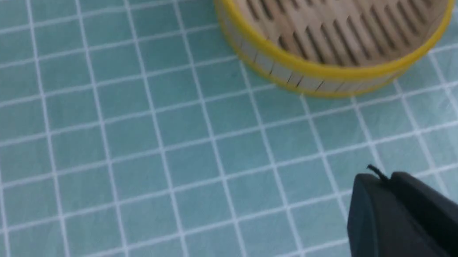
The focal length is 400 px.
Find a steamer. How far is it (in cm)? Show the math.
Location: (332, 71)
Endpoints: (217, 18), (450, 18)
Span in the image = 450 - 217 = 233 px
True span ≈ 21.6 cm
Depth = focal length × true span / span in the image = 400 × 21.6 / 233 = 37.1 cm
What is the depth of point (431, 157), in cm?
39.0
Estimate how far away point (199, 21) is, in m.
0.423
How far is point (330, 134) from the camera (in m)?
0.392
